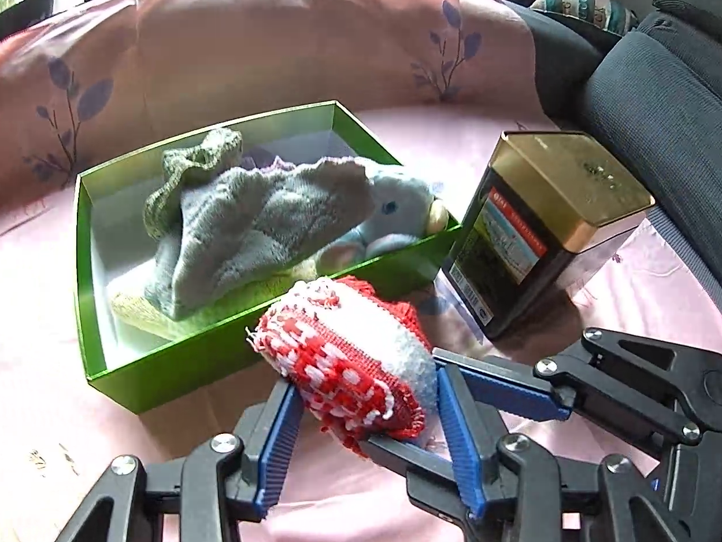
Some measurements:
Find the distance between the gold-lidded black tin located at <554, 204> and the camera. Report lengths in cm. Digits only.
18.9
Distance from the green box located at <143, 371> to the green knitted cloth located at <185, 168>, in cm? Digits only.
11.9
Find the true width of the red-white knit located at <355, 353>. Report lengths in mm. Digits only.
63
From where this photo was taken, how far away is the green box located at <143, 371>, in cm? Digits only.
16.6
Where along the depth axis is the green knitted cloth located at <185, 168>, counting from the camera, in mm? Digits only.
177
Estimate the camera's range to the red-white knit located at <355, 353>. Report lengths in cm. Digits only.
10.3
